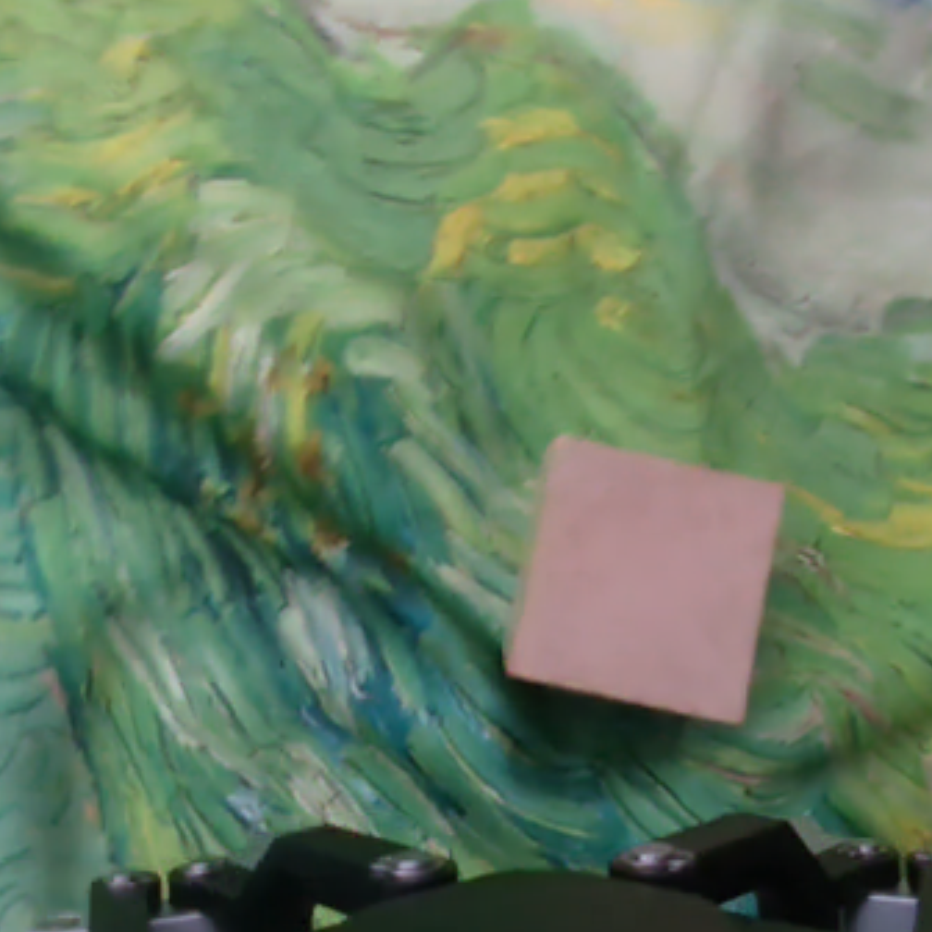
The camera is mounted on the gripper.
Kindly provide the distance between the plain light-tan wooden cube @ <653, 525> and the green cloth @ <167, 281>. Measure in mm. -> 155 millimetres
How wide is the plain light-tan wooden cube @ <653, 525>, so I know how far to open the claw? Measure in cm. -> 5.7 centimetres
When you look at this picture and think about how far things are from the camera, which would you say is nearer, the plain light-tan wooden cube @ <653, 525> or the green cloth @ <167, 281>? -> the plain light-tan wooden cube
